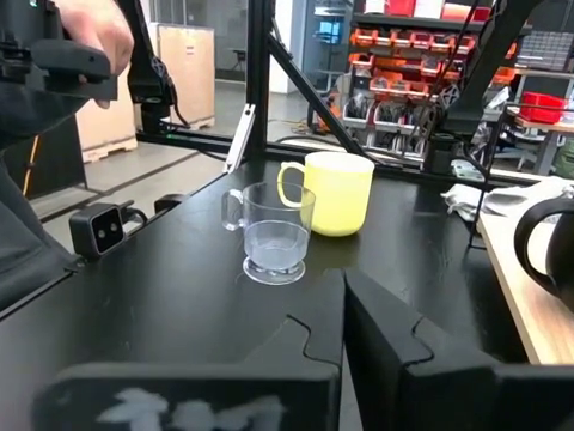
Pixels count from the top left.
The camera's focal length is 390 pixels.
Query: Ranking pixel (219,405) and pixel (352,265) by distance from the camera, which comes out farther?
Result: Pixel (352,265).
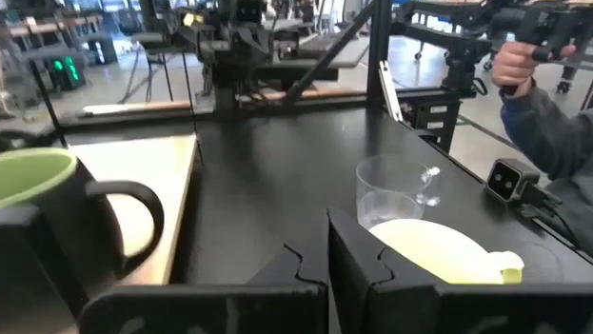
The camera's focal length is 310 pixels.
Query: Ranking pixel (435,153) and pixel (236,259) by distance from the camera, which comes out farther?
Result: Pixel (435,153).
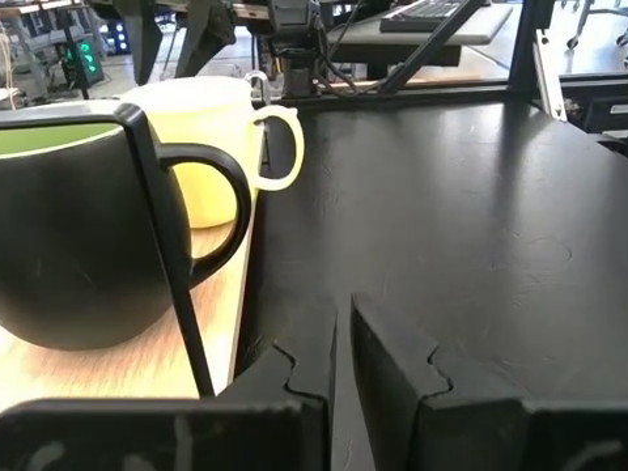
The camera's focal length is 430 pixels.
Query: Ranking pixel (433,356) and pixel (442,285) by distance from the camera, which comes out farther?
Result: Pixel (442,285).
